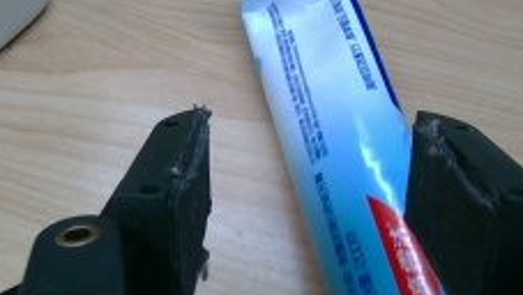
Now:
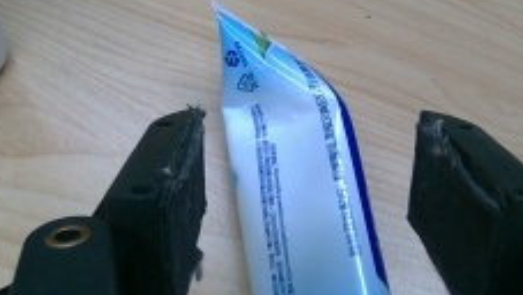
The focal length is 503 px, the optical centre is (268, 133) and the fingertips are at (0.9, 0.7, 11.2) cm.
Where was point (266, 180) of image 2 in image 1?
[286, 55]
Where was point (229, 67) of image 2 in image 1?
out of view
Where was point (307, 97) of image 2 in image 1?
out of view
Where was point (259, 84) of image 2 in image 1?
out of view
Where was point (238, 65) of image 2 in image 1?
out of view
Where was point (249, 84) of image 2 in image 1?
out of view
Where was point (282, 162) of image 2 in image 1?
[299, 41]
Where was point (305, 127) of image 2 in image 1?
[317, 12]
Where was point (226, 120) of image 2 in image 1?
[246, 22]
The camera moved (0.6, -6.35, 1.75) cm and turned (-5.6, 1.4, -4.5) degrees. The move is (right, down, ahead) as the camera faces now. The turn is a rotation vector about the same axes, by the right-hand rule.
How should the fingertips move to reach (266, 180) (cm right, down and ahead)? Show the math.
Same point in image 1: (286, 55)
Lens distortion: small
Without the rotation = (286, 55) rotated by (5.6, -1.4, 4.5) degrees = (282, 5)
Shift in y = 5 - 180 = -175 px
Pixels from centre = 5 - 133 = -128 px
Depth = (focal length * move down - pixels from centre * move ahead) / shift = (503 * (-6.35) - (-128) * 1.75) / (-175) = (-3194.05 - (-224)) / (-175) = -2970.05 / (-175) = 17.0 cm
Right of the camera = (x - centre x) * depth / focal length = (266 - 268) * 17.0 / 503 = -0.1 cm
Down from the camera = (y - centre y) * depth / focal length = (180 - 133) * 17.0 / 503 = 1.6 cm
From the fingertips = (right, down, depth) - fingertips = (-0.1, 1.6, 17.0) - (0.9, 0.7, 11.2) = (-1.0, 0.9, 5.8) cm
Between the fingers? no
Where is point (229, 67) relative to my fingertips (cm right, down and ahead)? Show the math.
Same point in image 1: out of view, so can't triangulate
Estimated depth: about 18.5 cm
Right of the camera = (x - centre x) * depth / focal length = (229 - 268) * 18.5 / 503 = -1.4 cm
Down from the camera = (y - centre y) * depth / focal length = (67 - 133) * 18.5 / 503 = -2.4 cm
From the fingertips = (right, down, depth) - fingertips = (-1.4, -2.4, 18.5) - (0.9, 0.7, 11.2) = (-2.3, -3.1, 7.3) cm
Between the fingers? no
